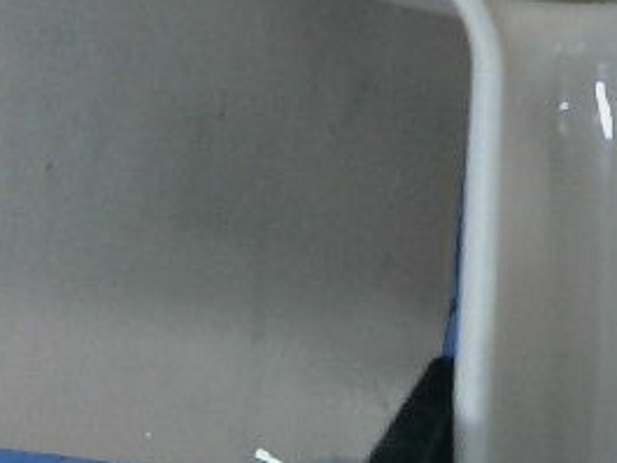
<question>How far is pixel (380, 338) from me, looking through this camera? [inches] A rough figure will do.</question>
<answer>10 inches</answer>
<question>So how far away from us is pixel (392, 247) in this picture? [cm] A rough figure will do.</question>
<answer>25 centimeters</answer>
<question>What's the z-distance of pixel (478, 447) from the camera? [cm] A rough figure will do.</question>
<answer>13 centimeters</answer>
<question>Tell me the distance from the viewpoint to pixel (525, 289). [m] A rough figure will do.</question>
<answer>0.14 meters</answer>
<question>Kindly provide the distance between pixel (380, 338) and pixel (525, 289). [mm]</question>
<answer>109 millimeters</answer>
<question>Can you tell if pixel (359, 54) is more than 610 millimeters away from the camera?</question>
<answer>no</answer>
